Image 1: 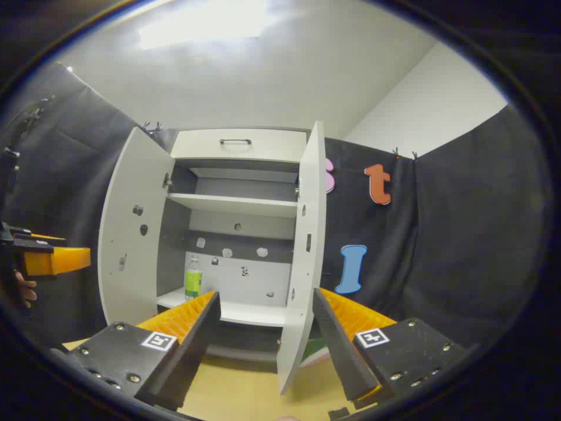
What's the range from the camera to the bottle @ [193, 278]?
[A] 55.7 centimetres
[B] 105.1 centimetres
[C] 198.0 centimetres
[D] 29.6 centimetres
[A]
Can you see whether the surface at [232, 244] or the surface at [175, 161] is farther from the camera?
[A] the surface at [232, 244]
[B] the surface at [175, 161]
[A]
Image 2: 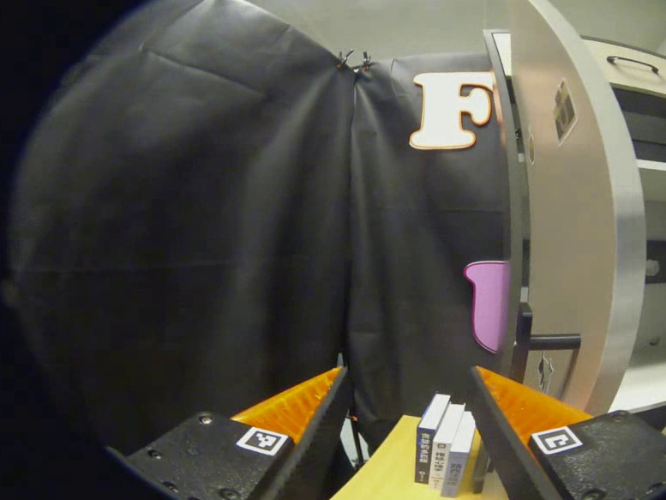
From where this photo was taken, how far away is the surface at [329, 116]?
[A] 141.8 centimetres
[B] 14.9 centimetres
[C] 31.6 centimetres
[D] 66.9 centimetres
[D]
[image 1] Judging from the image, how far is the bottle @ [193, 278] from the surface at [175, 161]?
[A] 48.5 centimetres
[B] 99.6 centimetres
[A]
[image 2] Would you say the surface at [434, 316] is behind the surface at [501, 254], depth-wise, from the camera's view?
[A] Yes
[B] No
[A]
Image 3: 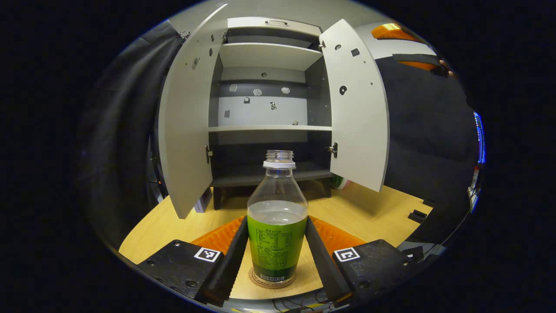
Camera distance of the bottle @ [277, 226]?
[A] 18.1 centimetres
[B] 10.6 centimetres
[B]
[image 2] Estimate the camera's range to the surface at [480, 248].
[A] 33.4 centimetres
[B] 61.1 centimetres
[B]
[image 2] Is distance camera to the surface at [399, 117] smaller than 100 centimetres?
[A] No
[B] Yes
[B]
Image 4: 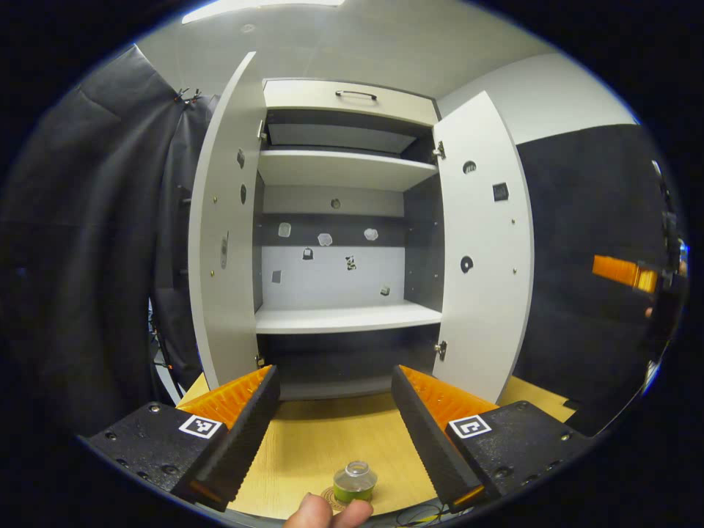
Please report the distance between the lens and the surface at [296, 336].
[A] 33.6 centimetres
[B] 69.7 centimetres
[B]
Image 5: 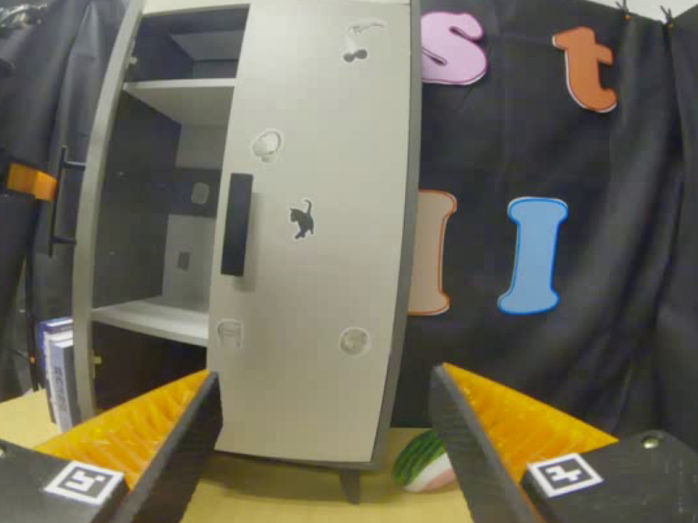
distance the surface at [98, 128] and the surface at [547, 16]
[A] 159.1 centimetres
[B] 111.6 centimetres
[B]
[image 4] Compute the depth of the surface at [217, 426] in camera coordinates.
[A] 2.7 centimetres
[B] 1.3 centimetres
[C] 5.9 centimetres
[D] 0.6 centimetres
[C]
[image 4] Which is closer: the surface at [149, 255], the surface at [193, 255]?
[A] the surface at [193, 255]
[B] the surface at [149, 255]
[A]
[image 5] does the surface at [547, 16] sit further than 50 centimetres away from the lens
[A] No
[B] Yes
[B]
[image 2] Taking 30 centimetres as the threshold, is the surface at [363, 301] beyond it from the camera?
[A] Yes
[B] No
[A]
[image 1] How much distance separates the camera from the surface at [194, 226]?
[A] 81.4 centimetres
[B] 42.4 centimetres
[A]
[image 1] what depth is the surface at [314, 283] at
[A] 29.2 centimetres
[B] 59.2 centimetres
[A]
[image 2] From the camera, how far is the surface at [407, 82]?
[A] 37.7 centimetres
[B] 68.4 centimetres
[B]
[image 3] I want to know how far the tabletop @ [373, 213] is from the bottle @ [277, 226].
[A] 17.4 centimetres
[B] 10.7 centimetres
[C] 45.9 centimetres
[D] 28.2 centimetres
[C]
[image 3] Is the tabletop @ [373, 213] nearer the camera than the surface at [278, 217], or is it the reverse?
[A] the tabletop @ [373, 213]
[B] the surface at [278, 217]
[B]
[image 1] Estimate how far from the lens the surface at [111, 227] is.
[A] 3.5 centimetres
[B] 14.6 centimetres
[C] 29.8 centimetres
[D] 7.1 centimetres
[C]
